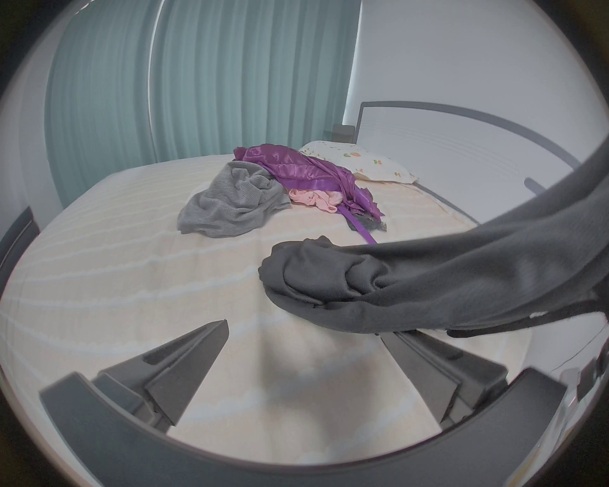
The image puts the point at [383, 103] at a depth of 80.0 cm.
Seen from the camera, the point at [227, 302] lies at a depth of 18.9 cm.
The image puts the point at [335, 96] at a depth of 117.5 cm.
The distance from the point at [383, 103] to the point at [351, 99] is 47.9 cm.
Of the point at [351, 99] and the point at [343, 370], the more distant from the viewpoint is the point at [351, 99].
Measured from the camera, the point at [309, 288] is 14.6 cm away.
